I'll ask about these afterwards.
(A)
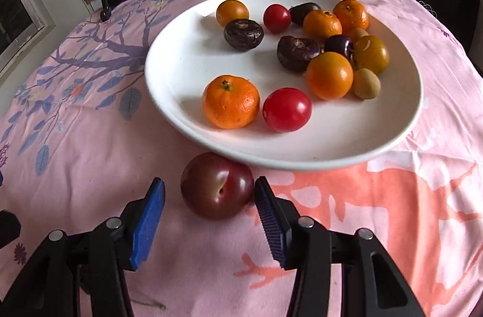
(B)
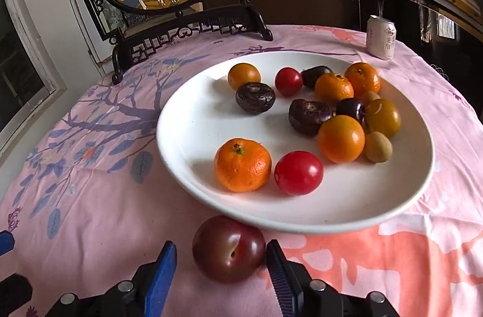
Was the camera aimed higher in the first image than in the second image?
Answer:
no
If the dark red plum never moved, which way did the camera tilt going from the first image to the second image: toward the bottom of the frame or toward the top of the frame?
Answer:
toward the top of the frame
